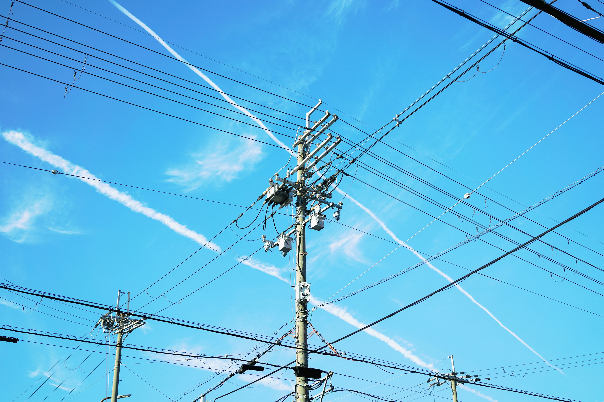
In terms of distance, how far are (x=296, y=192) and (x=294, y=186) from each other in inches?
10.1

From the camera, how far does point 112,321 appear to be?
27.6m

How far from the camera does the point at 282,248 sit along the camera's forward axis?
17.9 m

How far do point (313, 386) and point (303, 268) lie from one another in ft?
12.3

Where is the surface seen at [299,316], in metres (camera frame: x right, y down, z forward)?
(-0.07, 3.72, 16.80)

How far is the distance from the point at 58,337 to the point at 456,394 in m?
25.3

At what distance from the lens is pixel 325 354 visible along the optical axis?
1700 cm

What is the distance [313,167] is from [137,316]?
26.4 feet

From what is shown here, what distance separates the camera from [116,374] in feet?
84.4

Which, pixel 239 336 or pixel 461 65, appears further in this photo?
pixel 239 336

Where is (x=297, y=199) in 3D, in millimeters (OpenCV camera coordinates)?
(-140, -69, 18281)

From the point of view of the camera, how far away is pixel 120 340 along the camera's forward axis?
2744cm

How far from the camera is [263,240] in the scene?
18406mm

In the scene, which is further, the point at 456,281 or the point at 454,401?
the point at 454,401

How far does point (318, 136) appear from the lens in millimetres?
18562

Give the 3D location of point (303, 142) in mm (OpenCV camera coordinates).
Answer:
(38, -2136, 19250)

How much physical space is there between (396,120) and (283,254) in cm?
676

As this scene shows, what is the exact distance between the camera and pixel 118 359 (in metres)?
26.1

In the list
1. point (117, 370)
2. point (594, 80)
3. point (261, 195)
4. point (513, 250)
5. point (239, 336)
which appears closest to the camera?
point (594, 80)

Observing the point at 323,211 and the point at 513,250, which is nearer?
the point at 513,250

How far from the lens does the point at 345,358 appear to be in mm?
17484

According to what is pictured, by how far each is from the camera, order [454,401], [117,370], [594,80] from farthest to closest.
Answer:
[454,401]
[117,370]
[594,80]

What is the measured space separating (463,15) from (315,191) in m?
9.92
